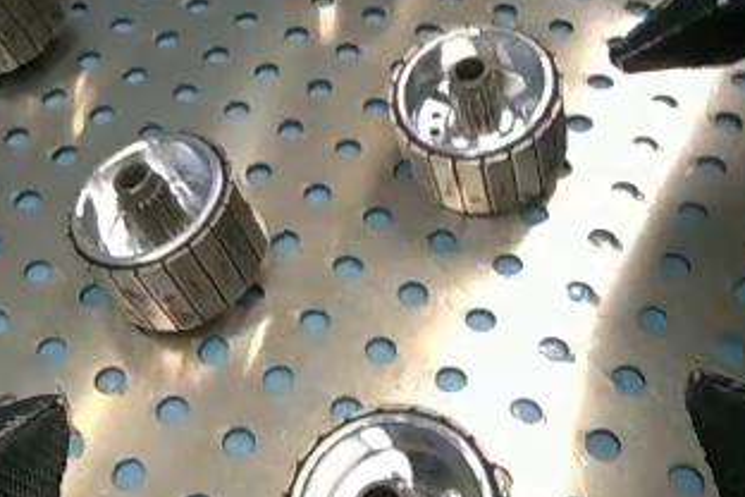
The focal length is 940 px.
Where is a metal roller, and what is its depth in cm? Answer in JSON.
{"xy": [170, 235], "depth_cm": 18.7}
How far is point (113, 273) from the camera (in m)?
0.183
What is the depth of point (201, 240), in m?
0.181
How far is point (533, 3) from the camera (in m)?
0.245
